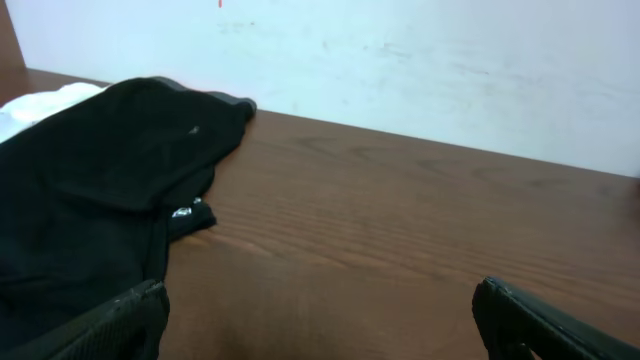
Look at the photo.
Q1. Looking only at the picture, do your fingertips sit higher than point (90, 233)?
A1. no

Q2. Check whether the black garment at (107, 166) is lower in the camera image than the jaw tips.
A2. no

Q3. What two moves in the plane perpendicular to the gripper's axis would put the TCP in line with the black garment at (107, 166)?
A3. 228 mm left / 64 mm down

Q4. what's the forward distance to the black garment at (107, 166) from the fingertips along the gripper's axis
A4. 242 mm

